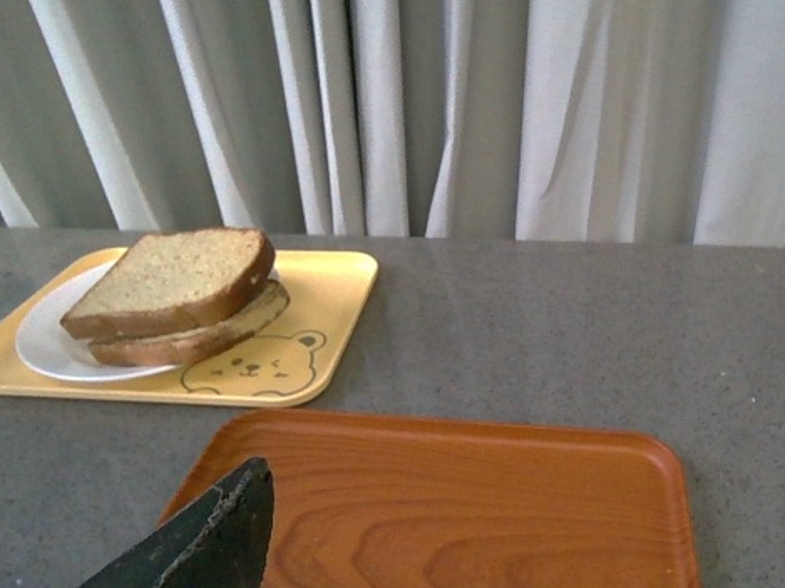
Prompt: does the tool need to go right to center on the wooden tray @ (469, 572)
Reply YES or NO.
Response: NO

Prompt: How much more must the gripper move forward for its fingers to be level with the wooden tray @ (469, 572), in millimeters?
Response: 172 mm

